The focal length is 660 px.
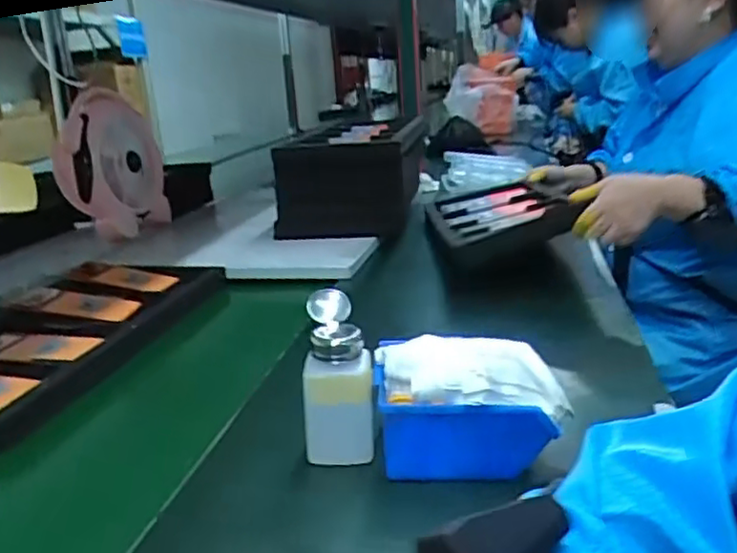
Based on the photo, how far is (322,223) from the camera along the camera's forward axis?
40.85 inches

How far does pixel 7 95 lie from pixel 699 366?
2.237 meters

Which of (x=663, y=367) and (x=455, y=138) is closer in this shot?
(x=663, y=367)

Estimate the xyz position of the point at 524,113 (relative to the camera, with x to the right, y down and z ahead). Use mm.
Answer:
(583, -610, 2475)

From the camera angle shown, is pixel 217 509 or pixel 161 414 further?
pixel 161 414

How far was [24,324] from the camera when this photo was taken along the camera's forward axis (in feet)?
2.523

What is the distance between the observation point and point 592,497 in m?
0.300

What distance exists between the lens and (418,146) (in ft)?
3.752

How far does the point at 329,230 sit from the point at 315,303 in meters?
0.557

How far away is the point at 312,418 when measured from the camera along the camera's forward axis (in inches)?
19.56

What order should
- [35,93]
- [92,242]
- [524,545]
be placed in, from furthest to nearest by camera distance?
[35,93]
[92,242]
[524,545]

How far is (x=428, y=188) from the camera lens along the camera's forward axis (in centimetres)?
145.5

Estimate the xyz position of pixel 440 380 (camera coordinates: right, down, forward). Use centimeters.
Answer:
(5.1, 7.4, 46.7)

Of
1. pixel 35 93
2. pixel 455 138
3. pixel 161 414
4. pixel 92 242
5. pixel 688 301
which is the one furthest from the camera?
pixel 35 93

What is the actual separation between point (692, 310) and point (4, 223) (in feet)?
3.924

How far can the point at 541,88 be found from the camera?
7.881 ft

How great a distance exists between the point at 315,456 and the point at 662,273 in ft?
2.453

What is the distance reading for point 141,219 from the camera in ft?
3.818

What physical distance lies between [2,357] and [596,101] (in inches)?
56.87

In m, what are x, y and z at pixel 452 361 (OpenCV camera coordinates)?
(0.061, 0.062, 0.482)

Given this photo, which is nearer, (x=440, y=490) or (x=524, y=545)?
(x=524, y=545)

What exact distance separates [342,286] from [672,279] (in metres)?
0.527

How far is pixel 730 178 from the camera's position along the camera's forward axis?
30.37 inches
